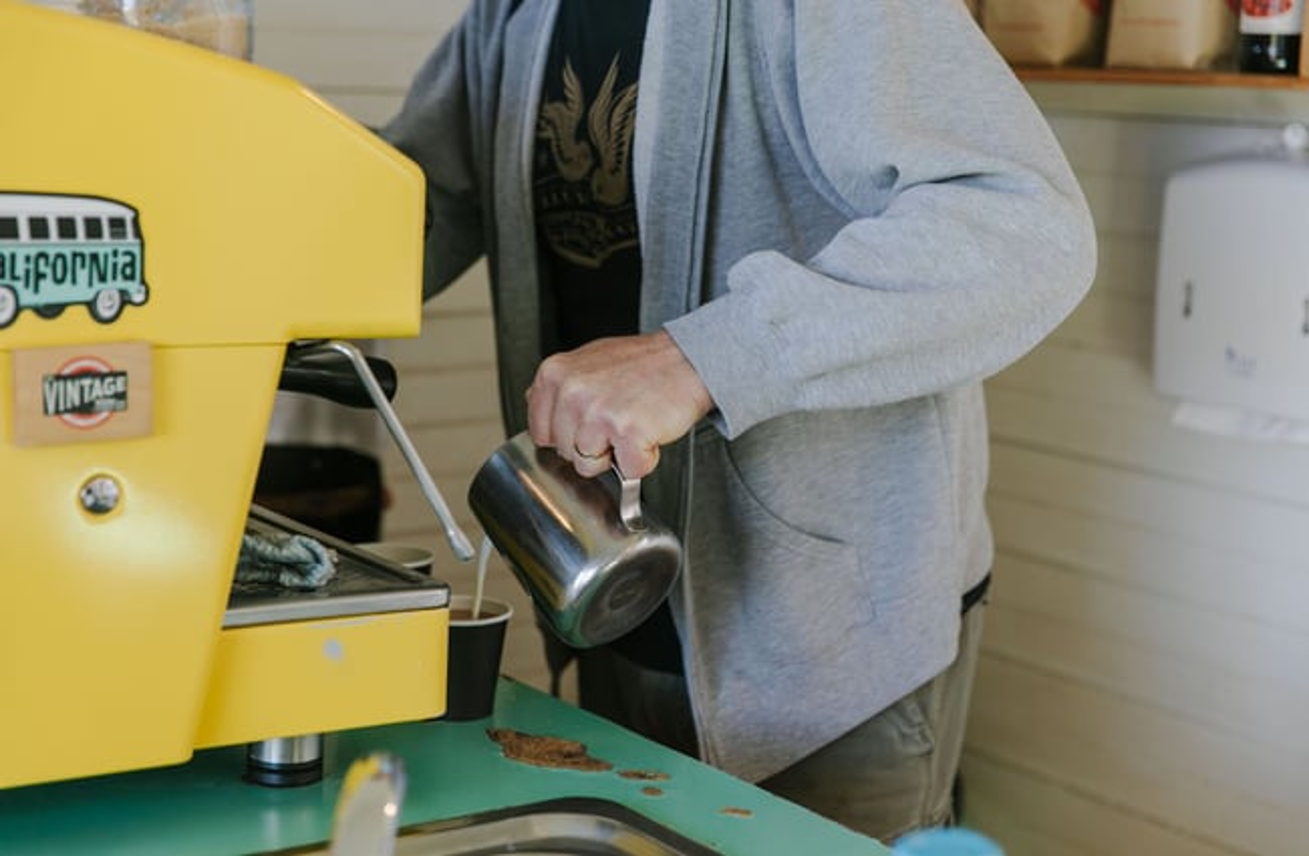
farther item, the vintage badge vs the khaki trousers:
the khaki trousers
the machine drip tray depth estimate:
224 centimeters
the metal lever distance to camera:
226 centimeters
